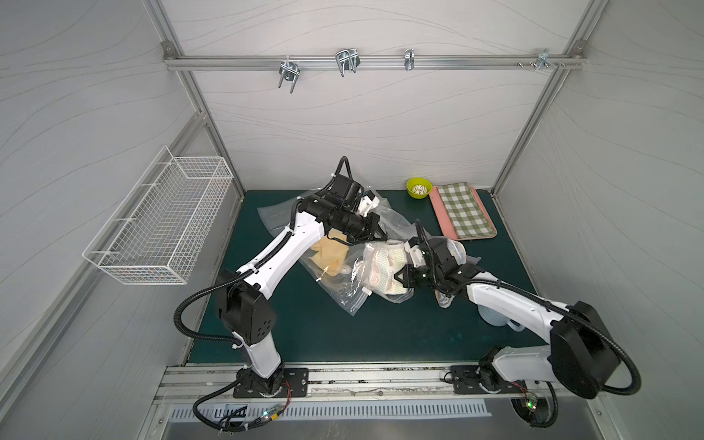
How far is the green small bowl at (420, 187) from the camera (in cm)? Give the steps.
Real size ~ 12.0 cm
Endpoints: (406, 187), (433, 187)
Size in the image = 433 - 406 = 27 px
Focal length ~ 270 px
Depth = focal length * real size / size in the image = 270 * 12.0 / 27 = 120.0 cm
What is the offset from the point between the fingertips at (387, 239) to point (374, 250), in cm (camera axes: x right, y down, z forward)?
-3.7, 2.5, -4.0
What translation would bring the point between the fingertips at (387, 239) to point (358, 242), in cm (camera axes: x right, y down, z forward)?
-8.2, 0.4, -4.2
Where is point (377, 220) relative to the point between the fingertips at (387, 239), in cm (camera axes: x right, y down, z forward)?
-3.1, -5.5, -7.2
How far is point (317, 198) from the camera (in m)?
0.59
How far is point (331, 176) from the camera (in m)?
0.64
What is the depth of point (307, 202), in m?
0.58
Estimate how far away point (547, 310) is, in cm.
47.5
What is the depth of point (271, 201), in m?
1.19
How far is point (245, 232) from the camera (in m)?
1.09
